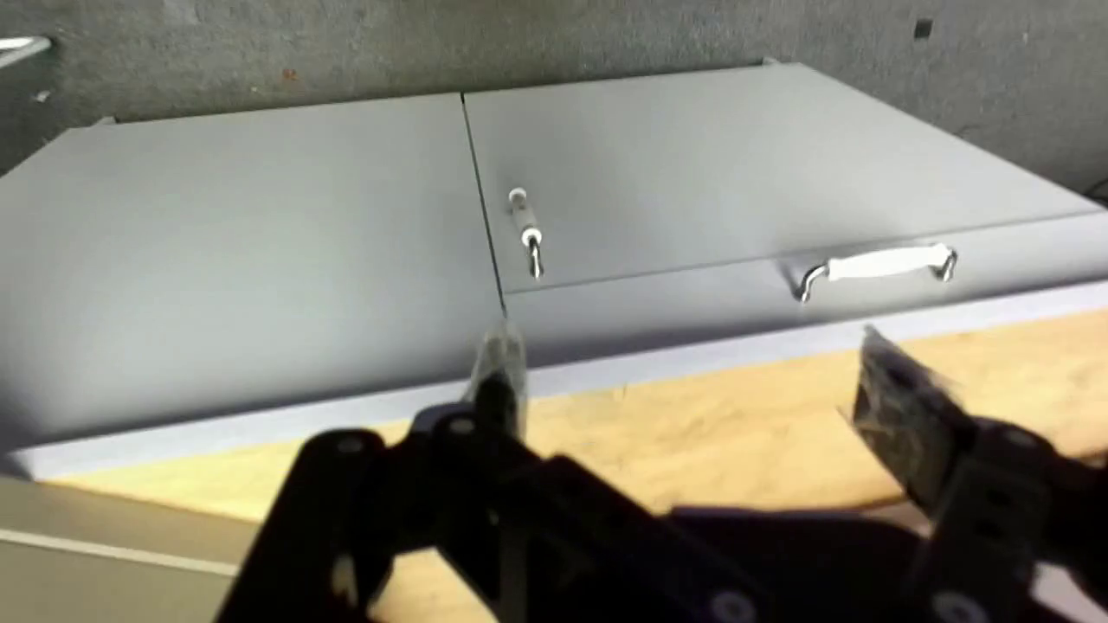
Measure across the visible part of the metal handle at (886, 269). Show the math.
Actual size ≈ 12.5 cm
Edges: (802, 282), (956, 259)
Size in the image = sqrt((956 - 802)^2 + (282 - 259)^2) = 156 px
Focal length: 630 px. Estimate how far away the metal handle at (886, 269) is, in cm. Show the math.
Depth = focal length * actual size / size in the image = 630 * 12.5 / 156 = 50.5 cm
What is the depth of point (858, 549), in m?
0.09
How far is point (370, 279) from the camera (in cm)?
54.2
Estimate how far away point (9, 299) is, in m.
0.53
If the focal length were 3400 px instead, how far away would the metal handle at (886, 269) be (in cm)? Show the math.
Depth = focal length * actual size / size in the image = 3400 * 12.5 / 156 = 272.4 cm
